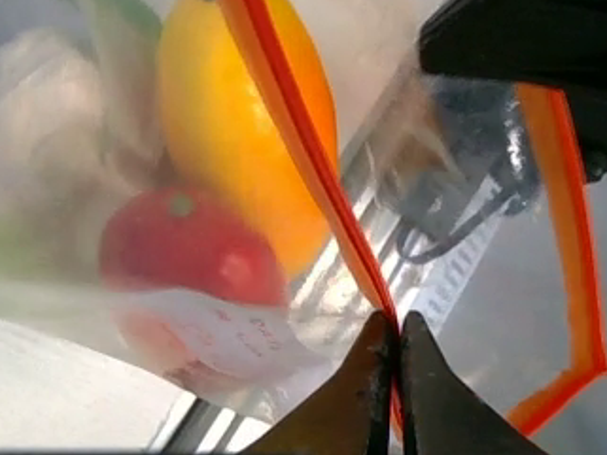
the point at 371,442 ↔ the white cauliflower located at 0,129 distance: 286 millimetres
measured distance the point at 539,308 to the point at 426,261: 157 millimetres
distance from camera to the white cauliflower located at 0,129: 330 millimetres
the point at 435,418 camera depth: 90 millimetres
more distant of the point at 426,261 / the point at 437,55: the point at 426,261
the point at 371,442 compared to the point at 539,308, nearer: the point at 371,442
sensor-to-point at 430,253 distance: 500 millimetres
